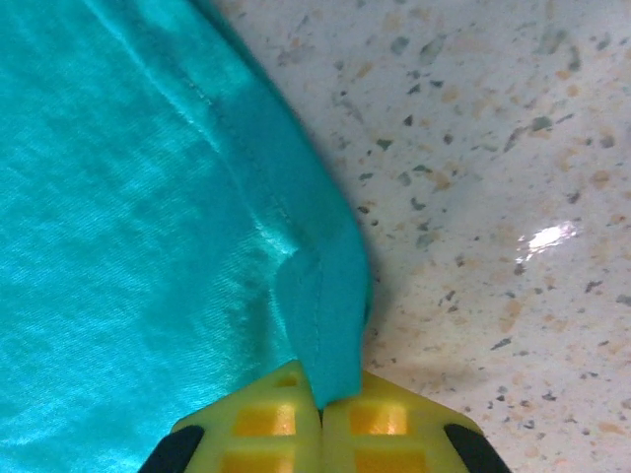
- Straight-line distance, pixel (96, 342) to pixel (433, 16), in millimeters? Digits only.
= 113
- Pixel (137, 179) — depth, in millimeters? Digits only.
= 86
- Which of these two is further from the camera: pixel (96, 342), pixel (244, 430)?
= pixel (96, 342)
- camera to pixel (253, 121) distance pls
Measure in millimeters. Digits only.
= 75
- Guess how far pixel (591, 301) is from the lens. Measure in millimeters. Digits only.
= 76
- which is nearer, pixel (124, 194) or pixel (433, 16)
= pixel (433, 16)
